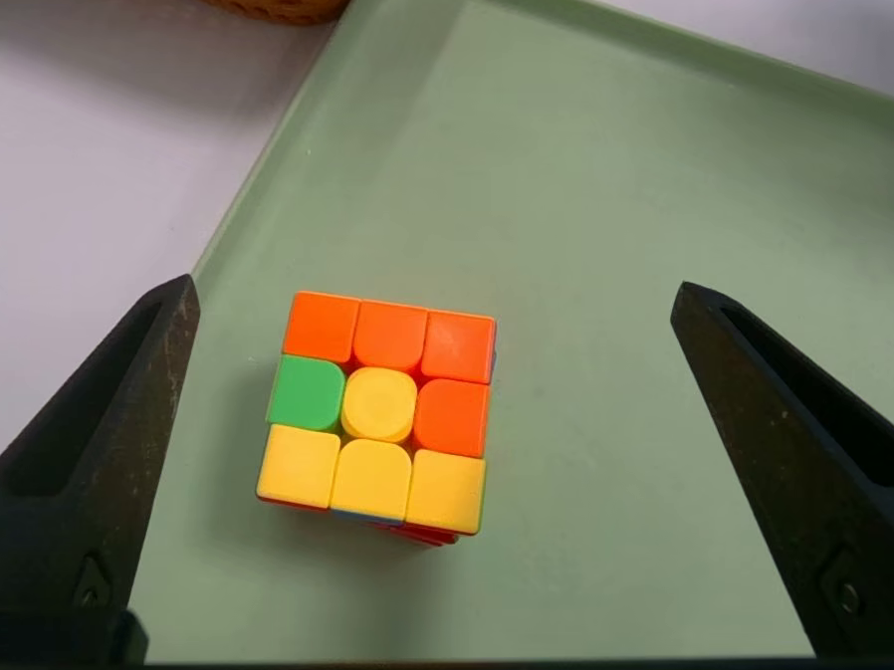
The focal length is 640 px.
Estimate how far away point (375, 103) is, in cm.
26.6
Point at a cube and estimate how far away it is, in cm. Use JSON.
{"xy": [374, 460], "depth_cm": 15.8}
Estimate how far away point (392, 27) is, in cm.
28.0
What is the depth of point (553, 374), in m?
0.225
